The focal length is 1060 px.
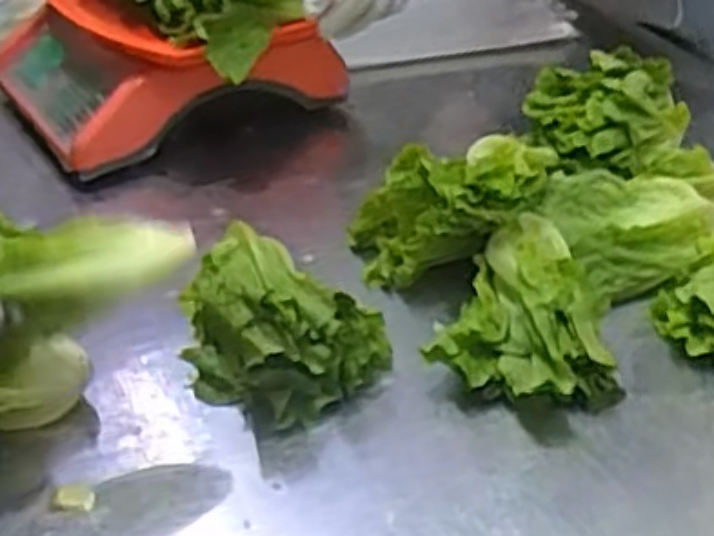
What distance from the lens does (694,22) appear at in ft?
3.927

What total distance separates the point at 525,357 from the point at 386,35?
0.655m

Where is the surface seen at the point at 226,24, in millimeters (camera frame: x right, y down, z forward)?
(-113, -211, 932)

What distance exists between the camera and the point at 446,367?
2.544 feet

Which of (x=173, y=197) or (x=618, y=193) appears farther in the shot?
(x=173, y=197)

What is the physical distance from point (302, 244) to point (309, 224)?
28mm

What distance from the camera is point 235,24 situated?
93.8 centimetres

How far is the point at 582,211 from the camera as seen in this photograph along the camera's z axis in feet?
2.876

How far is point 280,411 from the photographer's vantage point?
0.747 m

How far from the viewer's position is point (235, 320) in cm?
75.0

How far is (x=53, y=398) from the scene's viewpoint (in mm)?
732

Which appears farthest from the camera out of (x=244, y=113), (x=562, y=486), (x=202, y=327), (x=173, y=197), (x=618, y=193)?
(x=244, y=113)

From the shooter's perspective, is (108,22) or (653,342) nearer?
(653,342)

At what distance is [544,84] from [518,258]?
9.90 inches

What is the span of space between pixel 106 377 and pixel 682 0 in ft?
2.587

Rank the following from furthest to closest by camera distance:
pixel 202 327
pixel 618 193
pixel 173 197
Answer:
pixel 173 197, pixel 618 193, pixel 202 327

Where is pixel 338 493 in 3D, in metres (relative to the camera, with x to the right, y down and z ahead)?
(-0.012, 0.148, 0.689)

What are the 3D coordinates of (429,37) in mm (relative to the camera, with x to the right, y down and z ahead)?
(91, -285, 1314)

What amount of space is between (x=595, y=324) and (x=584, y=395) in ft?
0.172

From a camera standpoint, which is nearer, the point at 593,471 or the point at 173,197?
the point at 593,471

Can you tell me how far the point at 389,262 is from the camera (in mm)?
862

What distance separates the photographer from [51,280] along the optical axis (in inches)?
26.67

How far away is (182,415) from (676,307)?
1.245ft
